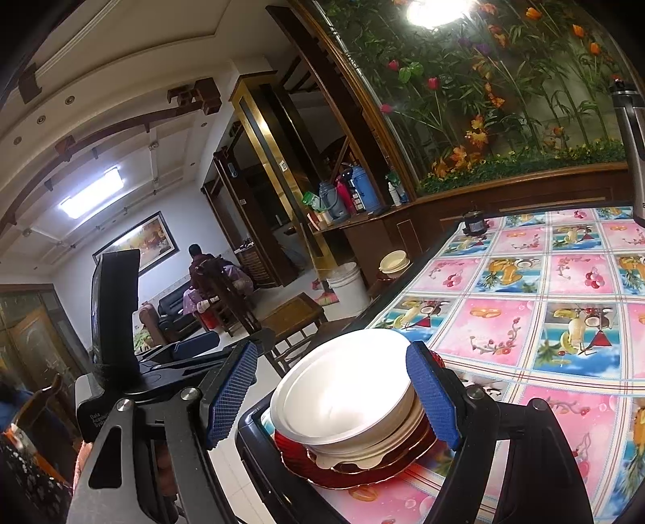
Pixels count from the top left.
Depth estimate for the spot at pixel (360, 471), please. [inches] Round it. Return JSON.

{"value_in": 7}

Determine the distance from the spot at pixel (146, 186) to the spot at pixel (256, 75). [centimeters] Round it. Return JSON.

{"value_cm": 329}

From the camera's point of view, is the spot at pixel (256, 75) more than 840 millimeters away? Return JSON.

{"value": true}

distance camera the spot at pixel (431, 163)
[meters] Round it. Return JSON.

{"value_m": 1.35}

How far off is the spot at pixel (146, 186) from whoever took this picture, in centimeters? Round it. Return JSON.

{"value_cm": 358}

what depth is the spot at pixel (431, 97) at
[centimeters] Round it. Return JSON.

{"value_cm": 106}

